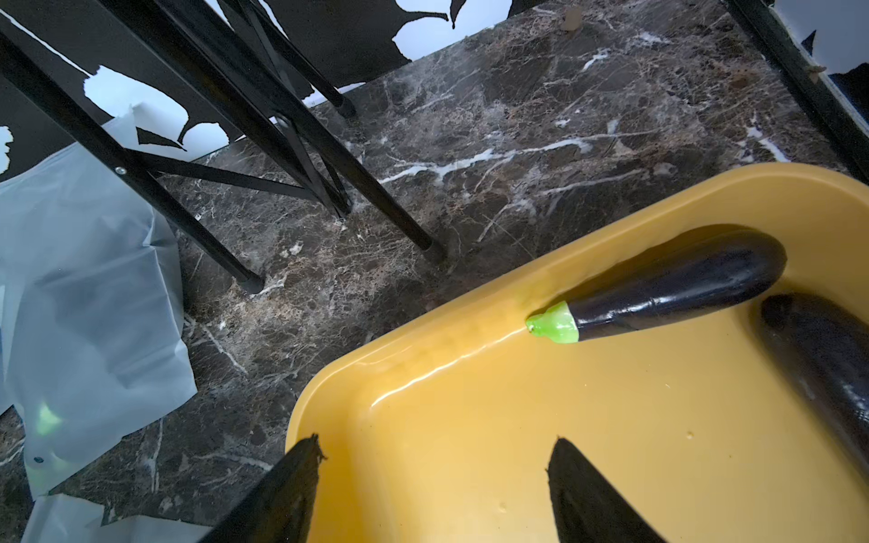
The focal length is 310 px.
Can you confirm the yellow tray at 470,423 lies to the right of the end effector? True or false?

True.

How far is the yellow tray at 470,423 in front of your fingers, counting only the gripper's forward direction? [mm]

104 mm.

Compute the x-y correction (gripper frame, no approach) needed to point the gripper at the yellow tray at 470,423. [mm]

Right 30 mm; down 113 mm.

